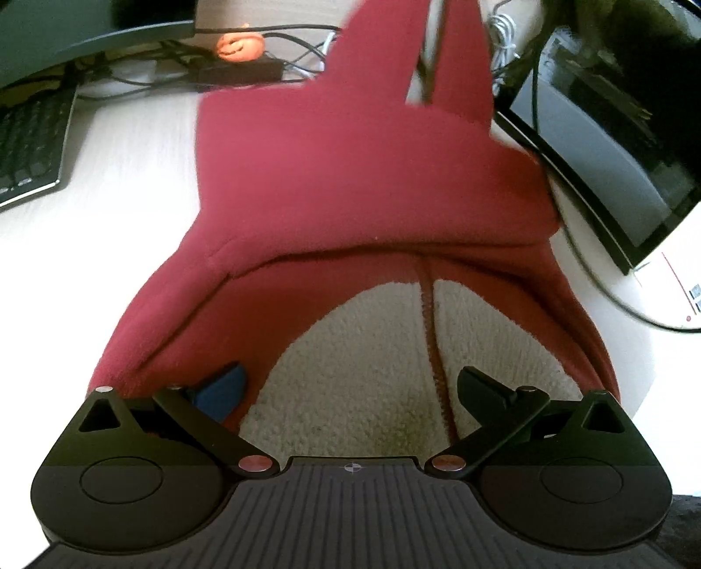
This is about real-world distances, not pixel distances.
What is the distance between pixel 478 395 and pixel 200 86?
0.397 m

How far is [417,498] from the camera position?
5.1 centimetres

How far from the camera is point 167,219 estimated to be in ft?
0.607

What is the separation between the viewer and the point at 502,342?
0.607ft

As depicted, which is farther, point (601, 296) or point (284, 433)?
point (601, 296)

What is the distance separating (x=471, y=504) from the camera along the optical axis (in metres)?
0.048

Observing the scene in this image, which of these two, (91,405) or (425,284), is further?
(425,284)

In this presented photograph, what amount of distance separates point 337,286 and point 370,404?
0.219 ft

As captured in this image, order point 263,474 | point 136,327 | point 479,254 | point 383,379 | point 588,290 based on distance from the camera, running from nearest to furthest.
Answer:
1. point 263,474
2. point 136,327
3. point 383,379
4. point 479,254
5. point 588,290

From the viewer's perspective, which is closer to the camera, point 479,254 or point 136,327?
point 136,327

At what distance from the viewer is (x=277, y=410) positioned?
0.455 feet

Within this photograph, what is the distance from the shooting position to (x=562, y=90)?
0.357m

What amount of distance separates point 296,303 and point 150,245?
10.1cm

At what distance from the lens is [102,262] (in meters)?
0.157

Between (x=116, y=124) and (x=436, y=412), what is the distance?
0.361 m

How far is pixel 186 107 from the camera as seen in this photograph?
264 mm

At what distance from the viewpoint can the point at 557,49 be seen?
331 mm

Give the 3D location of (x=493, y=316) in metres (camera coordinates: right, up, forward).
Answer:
(0.092, -0.015, 0.194)

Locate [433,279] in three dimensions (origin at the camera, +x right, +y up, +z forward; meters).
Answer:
(0.052, 0.009, 0.200)

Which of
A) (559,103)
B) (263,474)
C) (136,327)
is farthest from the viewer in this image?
(559,103)

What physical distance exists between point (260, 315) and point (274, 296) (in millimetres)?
13

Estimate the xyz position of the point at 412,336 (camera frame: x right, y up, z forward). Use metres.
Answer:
(0.035, -0.024, 0.175)

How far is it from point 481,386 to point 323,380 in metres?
0.073
